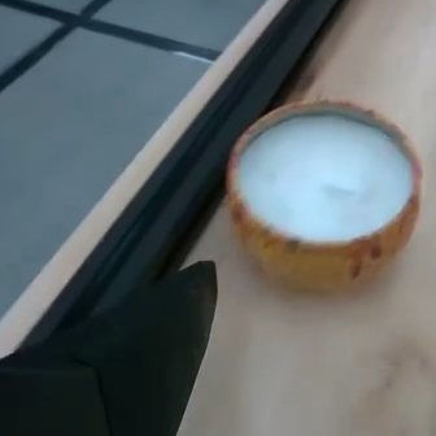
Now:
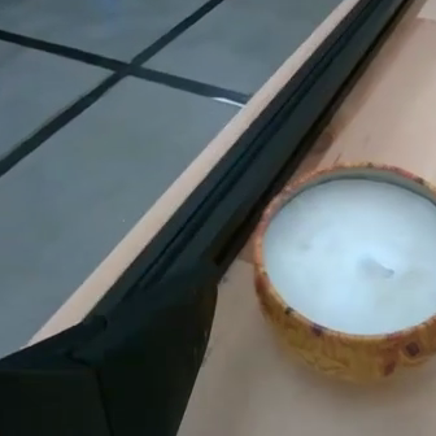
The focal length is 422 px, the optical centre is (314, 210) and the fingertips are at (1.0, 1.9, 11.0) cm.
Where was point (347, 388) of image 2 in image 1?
[321, 296]
